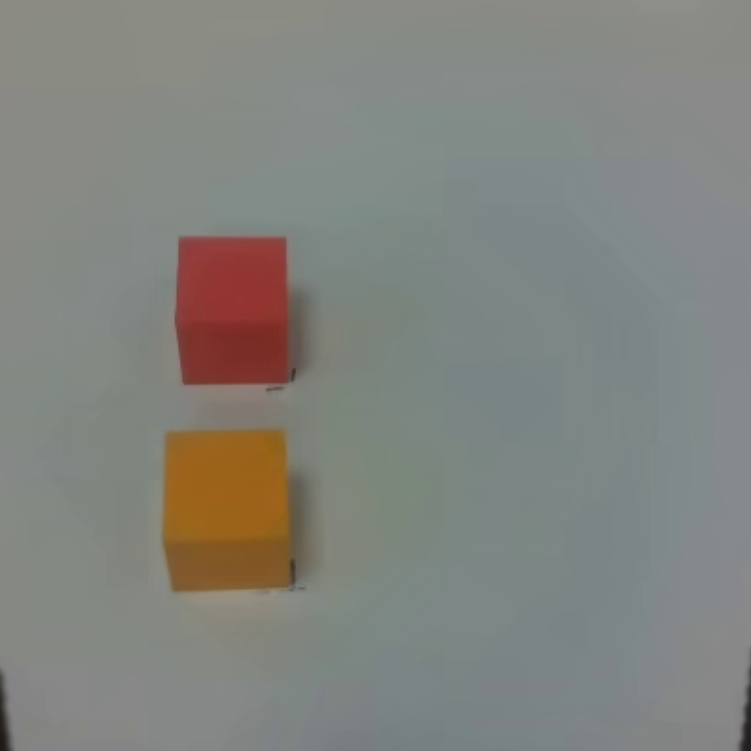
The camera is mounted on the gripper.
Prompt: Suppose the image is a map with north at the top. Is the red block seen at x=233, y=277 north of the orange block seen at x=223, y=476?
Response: yes

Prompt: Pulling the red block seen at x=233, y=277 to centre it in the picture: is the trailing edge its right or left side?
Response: left

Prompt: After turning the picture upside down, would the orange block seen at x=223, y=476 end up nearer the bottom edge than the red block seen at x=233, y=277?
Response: no

